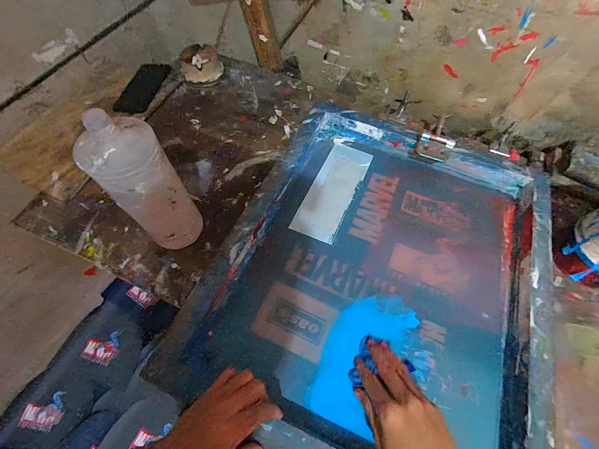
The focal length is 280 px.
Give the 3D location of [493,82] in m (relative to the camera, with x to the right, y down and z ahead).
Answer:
(0.374, -0.274, 0.543)

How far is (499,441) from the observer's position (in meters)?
0.35

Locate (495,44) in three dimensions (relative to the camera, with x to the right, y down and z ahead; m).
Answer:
(0.343, -0.316, 0.494)

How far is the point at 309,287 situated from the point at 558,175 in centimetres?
51.8

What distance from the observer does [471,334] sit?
0.41m

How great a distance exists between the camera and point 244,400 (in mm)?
290

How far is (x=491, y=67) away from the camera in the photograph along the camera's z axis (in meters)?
0.52

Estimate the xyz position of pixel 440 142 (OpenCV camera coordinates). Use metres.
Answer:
(0.258, -0.151, 0.517)

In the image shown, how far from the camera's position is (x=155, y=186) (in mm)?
335

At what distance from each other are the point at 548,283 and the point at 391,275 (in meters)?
0.22

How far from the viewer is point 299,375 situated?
1.214ft

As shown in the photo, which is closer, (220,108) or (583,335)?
(583,335)

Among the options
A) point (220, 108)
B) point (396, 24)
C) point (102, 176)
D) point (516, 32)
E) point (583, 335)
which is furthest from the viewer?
point (220, 108)

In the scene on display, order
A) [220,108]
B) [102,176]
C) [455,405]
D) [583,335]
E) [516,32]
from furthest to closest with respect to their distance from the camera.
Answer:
1. [220,108]
2. [516,32]
3. [583,335]
4. [455,405]
5. [102,176]

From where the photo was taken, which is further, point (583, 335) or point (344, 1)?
point (344, 1)

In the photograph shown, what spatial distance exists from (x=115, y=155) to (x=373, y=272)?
1.234 feet

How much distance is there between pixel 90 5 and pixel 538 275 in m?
1.07

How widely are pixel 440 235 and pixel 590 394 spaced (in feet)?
0.92

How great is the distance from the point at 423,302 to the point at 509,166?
31.4 centimetres

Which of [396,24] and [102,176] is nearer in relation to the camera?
[102,176]

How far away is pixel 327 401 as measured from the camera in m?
0.35

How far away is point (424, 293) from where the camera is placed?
0.43 metres

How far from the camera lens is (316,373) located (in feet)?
1.22
